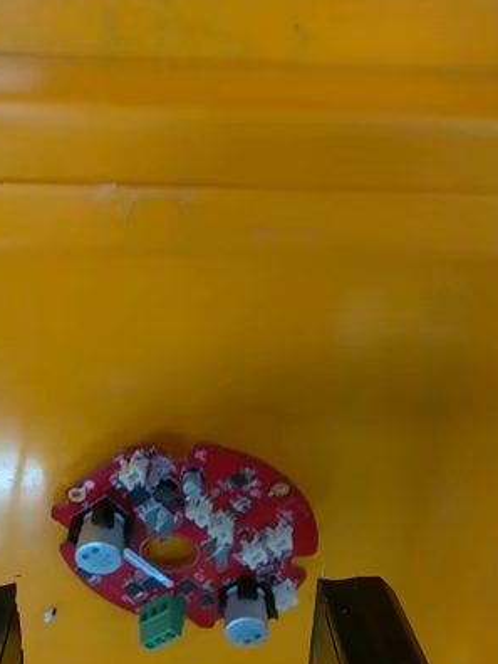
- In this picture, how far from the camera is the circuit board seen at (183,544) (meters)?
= 0.244
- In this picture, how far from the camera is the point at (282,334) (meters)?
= 0.218
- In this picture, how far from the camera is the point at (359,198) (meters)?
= 0.134
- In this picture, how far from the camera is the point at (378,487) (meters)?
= 0.253
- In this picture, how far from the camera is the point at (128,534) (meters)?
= 0.228
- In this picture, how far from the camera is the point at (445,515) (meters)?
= 0.265
